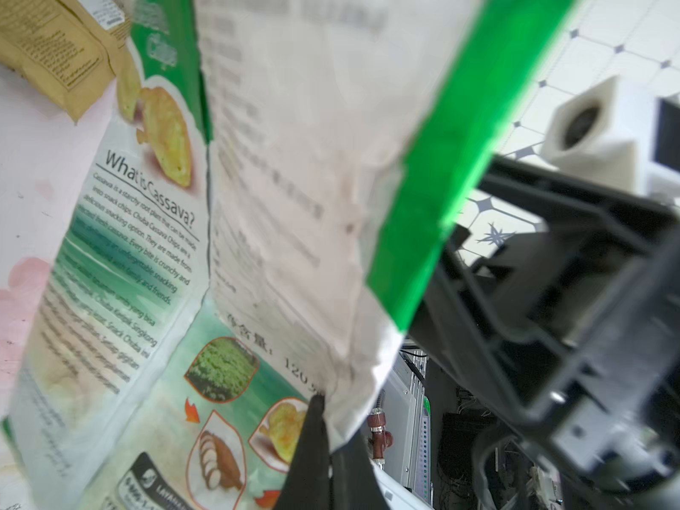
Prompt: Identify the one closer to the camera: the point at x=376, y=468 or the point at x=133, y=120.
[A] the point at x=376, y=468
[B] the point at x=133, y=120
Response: [B] the point at x=133, y=120

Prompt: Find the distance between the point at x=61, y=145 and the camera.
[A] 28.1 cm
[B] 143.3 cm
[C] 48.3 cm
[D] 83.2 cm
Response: [A] 28.1 cm

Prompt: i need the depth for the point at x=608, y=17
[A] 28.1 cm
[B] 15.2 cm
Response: [A] 28.1 cm

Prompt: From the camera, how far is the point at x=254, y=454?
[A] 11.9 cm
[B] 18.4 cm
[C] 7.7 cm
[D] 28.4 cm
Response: [A] 11.9 cm

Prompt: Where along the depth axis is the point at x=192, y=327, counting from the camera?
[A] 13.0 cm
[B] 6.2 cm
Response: [A] 13.0 cm

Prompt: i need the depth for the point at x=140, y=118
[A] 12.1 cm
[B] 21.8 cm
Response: [A] 12.1 cm

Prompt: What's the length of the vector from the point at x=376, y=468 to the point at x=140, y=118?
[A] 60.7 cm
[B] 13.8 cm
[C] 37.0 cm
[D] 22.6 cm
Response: [C] 37.0 cm

